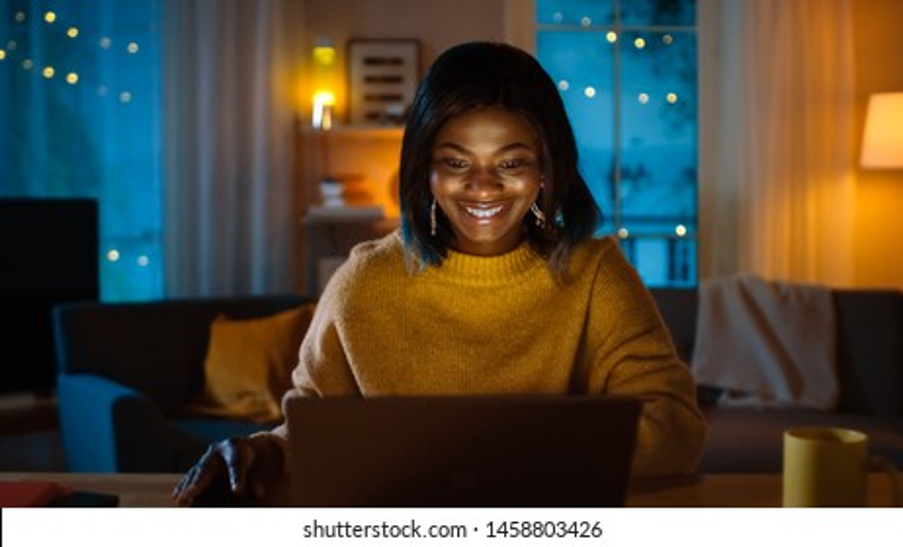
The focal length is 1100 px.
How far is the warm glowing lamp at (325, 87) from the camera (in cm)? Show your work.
Endpoints: (324, 44), (323, 129)
True span ~ 26.1 cm
Span in the image = sqrt((324 - 323)**2 + (129 - 44)**2) = 85 px
Distance = focal length * true span / span in the image = 1100 * 26.1 / 85 = 337.8 cm
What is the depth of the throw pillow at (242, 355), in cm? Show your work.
Endpoints: (308, 302), (272, 423)
True span ~ 30.0 cm
Span in the image = sqrt((308 - 272)**2 + (423 - 302)**2) = 126 px
Distance = focal length * true span / span in the image = 1100 * 30.0 / 126 = 261.9 cm
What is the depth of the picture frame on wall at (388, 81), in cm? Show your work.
Endpoints: (383, 38), (383, 123)
True span ~ 26.8 cm
Span in the image = 123 - 38 = 85 px
Distance = focal length * true span / span in the image = 1100 * 26.8 / 85 = 346.8 cm
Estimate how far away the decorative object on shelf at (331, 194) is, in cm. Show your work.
Endpoints: (331, 177), (331, 207)
True span ~ 8.9 cm
Span in the image = 207 - 177 = 30 px
Distance = focal length * true span / span in the image = 1100 * 8.9 / 30 = 326.3 cm
